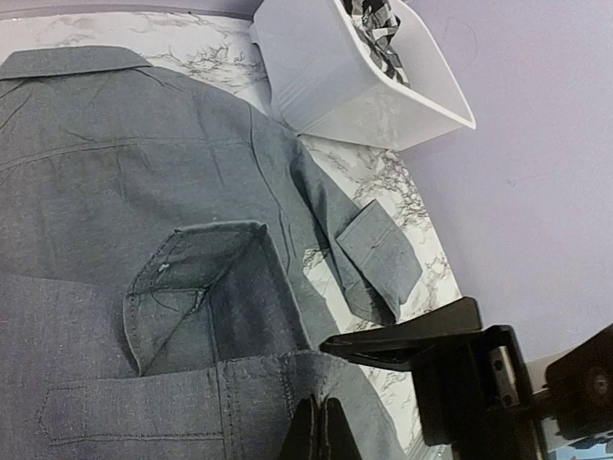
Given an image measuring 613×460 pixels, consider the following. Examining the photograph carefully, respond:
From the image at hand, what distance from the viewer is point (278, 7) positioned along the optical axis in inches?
15.36

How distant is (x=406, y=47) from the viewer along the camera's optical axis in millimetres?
580

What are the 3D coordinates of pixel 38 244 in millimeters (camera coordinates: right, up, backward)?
(-210, -10, -208)

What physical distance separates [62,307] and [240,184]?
0.222 metres

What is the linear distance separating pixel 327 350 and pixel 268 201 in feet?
0.824

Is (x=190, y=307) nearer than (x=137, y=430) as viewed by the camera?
No

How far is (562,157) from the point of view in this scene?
1.588 ft

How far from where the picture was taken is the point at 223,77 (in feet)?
1.300

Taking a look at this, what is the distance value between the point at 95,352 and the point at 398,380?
39.2cm

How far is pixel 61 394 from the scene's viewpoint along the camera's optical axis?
7.01 inches

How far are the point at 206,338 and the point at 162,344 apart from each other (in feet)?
0.125

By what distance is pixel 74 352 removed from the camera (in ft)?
0.650

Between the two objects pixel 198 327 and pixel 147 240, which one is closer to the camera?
pixel 198 327

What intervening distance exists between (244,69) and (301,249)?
259mm

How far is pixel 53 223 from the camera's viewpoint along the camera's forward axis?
0.721 feet

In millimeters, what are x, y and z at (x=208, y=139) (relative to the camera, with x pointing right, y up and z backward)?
(-106, 98, -348)

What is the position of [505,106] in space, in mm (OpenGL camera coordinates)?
(372, 235, -530)

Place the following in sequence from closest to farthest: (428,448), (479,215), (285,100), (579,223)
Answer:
1. (285,100)
2. (428,448)
3. (579,223)
4. (479,215)

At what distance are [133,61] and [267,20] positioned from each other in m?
0.210

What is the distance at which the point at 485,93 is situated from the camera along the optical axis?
0.548 meters

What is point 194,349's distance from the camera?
234 mm

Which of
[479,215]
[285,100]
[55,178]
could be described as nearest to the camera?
[55,178]

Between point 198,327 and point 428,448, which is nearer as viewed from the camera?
point 198,327
